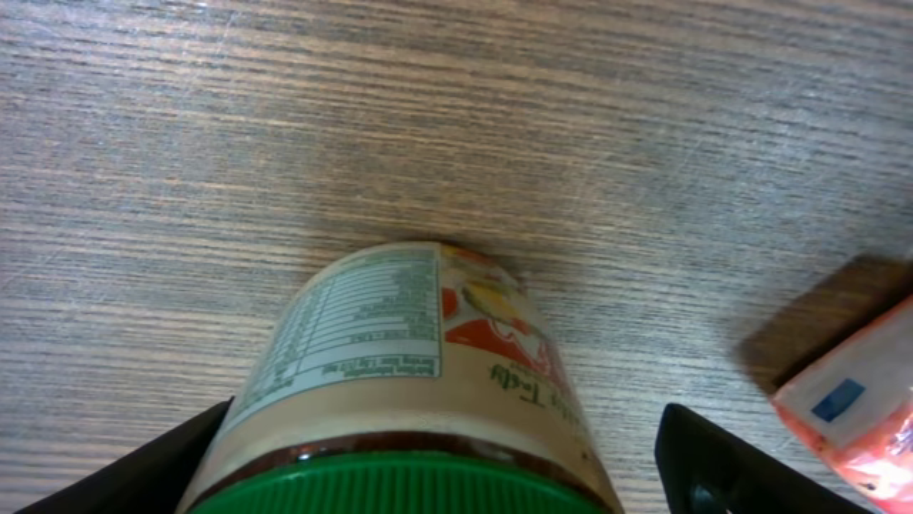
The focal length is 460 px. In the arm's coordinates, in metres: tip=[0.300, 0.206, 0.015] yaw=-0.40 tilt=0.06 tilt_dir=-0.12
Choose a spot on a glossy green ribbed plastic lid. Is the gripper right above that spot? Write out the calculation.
Glossy green ribbed plastic lid: at (385, 483)
Spot straight below the gripper: (446, 348)
Error right in the picture ≈ -0.009 m
Error up in the picture ≈ 0.027 m, ignoring height (the point only appears below the landing spot because of the viewpoint)
Picture right, in the arm's axes = (cos(yaw), sin(yaw)) = (cos(-0.40), sin(-0.40)) = (0.921, -0.389)
Picture up, in the arm's axes = (-sin(yaw), cos(yaw)) = (0.389, 0.921)
Move = error right × picture right + error up × picture up = -0.009 × (0.921, -0.389) + 0.027 × (0.389, 0.921) = (0.002, 0.028) m
New position = tip + move = (0.300, 0.206) + (0.002, 0.028) = (0.302, 0.234) m
Distance to move = √(0.002² + 0.028²) = 0.028 m
Lined up (within 0.02 m)? 0.028 ≥ 0.02, so no
